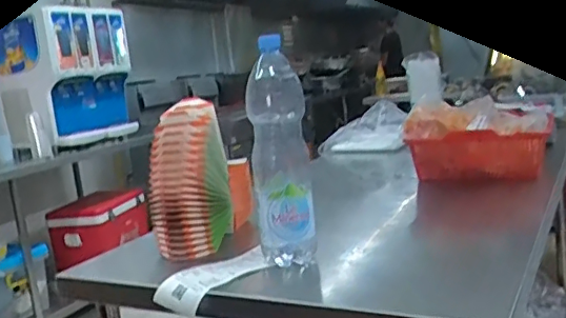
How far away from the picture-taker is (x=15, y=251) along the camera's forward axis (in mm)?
2696

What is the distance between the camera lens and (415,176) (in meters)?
1.60

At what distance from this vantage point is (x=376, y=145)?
83.18 inches

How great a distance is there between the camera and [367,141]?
2149mm

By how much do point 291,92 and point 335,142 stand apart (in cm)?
125.5

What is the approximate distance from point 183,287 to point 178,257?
159 mm

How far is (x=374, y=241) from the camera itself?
1033 millimetres

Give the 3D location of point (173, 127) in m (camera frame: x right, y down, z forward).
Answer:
(-0.193, -0.055, 1.036)

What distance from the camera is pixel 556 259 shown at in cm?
225.1

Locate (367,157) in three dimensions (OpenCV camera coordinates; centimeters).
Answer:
(29.6, -0.6, 205.9)

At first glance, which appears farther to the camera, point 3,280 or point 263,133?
point 3,280

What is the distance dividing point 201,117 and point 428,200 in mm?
873

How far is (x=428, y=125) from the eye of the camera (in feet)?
4.88

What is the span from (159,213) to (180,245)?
68 mm

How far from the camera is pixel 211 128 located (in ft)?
3.47

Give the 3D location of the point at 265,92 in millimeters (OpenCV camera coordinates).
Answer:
(-26, -102, 899)

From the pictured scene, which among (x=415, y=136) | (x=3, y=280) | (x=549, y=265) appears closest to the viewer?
(x=415, y=136)

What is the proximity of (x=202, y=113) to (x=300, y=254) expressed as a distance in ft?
1.08

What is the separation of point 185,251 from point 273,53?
0.37m

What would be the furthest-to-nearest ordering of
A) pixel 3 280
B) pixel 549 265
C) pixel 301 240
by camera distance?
pixel 3 280 → pixel 549 265 → pixel 301 240

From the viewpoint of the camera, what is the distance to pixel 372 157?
6.724 ft

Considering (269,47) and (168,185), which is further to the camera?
(168,185)

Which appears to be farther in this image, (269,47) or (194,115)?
(194,115)
